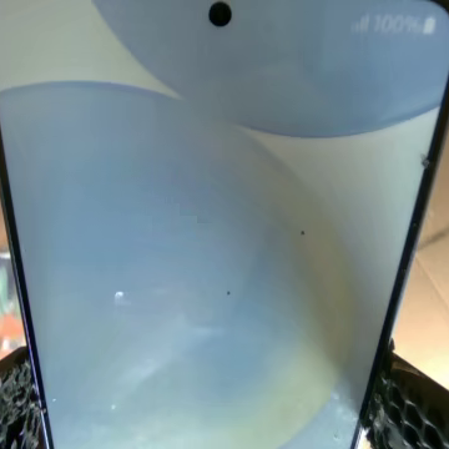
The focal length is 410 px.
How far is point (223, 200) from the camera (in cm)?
7.4
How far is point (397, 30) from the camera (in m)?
0.062
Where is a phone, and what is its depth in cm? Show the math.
Position in the image: (217, 129)
Edge pixels: (8, 224), (419, 224)
Size in pixels = 419 - 8 = 411 px
Real size ≈ 7.6 cm
Distance = focal length × real size / size in pixels = 410 × 7.6 / 411 = 7.6 cm
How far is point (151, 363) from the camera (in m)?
0.086
